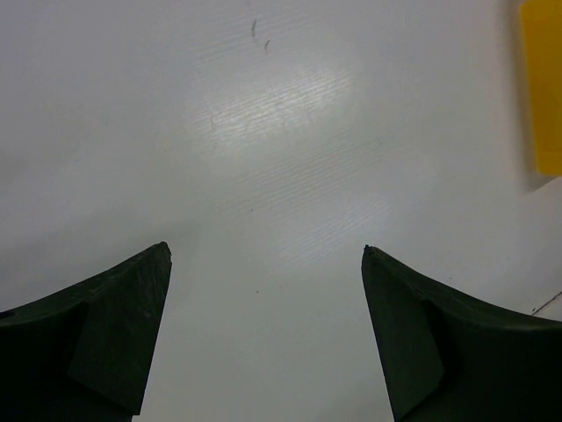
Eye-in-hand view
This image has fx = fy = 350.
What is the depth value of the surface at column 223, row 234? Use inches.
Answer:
12.2 in from the camera.
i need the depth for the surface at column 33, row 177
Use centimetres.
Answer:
The depth is 24.8 cm.
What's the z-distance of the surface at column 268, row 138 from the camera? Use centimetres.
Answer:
Maybe 31.1 cm.
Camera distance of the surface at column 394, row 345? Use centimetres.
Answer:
10.9 cm, roughly.
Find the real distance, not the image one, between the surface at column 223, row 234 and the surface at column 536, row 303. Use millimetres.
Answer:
About 488 mm apart.
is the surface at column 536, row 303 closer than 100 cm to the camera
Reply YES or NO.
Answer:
YES
